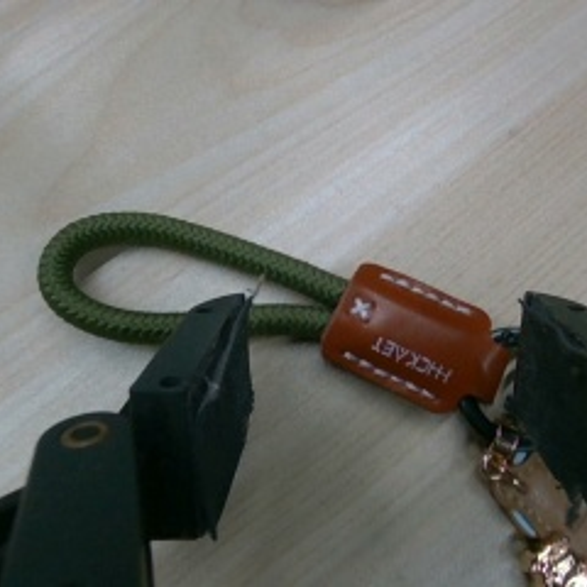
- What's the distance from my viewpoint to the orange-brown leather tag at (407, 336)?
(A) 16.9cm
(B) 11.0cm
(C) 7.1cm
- (B)
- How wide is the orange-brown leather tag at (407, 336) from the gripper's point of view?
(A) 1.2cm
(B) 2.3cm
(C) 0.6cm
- (B)
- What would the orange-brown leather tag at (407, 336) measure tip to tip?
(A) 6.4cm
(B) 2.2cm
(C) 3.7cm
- (C)
